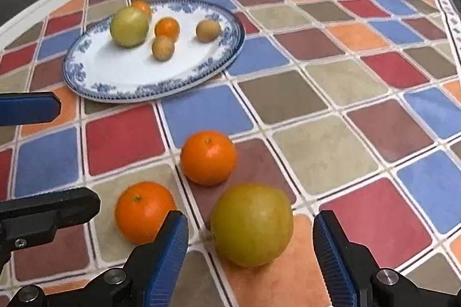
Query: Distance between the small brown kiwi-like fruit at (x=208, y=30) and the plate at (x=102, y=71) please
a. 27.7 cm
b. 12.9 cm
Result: b
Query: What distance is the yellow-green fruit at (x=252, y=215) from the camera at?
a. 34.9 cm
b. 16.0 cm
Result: b
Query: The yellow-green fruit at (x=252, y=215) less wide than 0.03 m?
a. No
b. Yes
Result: a
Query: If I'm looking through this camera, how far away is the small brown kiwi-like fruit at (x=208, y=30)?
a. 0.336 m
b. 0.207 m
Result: a
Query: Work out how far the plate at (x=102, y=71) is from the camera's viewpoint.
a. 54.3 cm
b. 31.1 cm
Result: b
